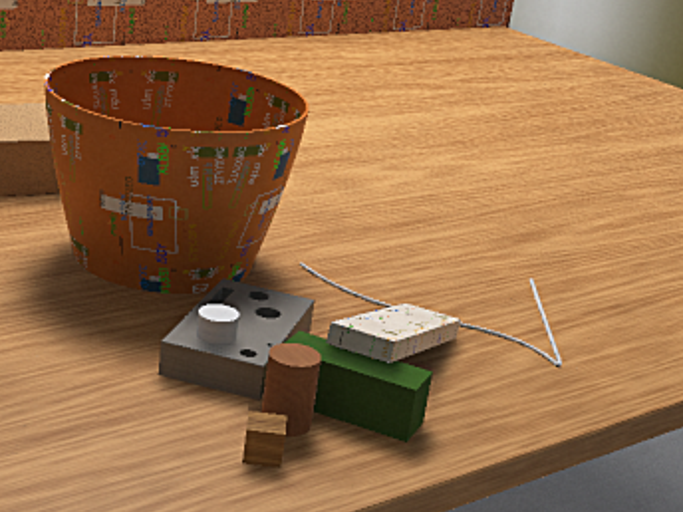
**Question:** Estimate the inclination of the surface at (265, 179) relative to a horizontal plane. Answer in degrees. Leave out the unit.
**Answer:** 79

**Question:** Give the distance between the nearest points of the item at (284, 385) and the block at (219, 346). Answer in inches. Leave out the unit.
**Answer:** 0.8

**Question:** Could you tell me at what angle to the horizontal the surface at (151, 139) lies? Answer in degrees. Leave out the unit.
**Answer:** 84

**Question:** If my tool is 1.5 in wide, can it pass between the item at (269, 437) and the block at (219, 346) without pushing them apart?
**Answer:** Yes.

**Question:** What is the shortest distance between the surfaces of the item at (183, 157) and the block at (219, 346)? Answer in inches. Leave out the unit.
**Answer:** 1.1

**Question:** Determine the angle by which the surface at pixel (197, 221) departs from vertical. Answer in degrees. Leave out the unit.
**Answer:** 13

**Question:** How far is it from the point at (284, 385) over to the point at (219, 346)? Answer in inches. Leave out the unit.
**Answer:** 3.8

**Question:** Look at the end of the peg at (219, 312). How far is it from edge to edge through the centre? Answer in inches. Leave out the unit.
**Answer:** 1.3

